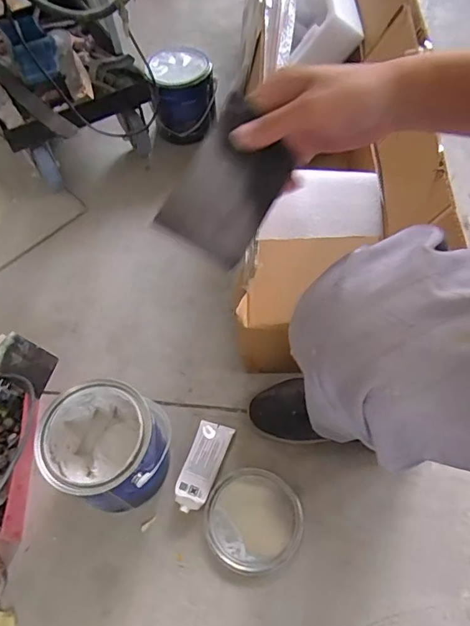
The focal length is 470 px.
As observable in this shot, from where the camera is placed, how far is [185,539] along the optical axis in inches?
26.68

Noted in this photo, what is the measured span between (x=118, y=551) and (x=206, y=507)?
137mm

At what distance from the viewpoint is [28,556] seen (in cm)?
67.1

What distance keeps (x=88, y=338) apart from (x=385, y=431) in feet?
2.13

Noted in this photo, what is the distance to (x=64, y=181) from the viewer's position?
102.1 cm

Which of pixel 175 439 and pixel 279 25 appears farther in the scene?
pixel 279 25

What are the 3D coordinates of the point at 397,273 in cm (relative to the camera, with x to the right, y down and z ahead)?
(10.3, -2.5, 30.0)

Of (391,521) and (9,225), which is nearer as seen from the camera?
(391,521)

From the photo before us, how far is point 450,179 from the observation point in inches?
24.51

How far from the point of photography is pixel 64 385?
2.742ft

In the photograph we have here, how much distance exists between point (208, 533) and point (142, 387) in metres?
0.25

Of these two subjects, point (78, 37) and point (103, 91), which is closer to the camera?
point (103, 91)

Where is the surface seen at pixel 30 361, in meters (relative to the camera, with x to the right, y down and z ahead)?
(-0.331, 0.079, 0.766)

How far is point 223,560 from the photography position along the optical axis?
66.2cm

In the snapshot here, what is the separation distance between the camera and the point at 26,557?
67.0 centimetres

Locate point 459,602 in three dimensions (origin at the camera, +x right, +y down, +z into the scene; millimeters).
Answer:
(295, 380, 626)

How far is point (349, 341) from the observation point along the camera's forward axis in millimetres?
300

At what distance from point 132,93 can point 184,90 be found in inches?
4.36

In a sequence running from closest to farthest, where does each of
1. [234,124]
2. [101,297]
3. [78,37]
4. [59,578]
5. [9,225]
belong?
[234,124] < [59,578] < [101,297] < [9,225] < [78,37]

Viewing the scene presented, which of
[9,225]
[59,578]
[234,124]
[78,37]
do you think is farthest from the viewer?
[78,37]

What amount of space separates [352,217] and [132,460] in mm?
480

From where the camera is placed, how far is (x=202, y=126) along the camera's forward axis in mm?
1070

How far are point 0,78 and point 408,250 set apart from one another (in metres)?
1.05
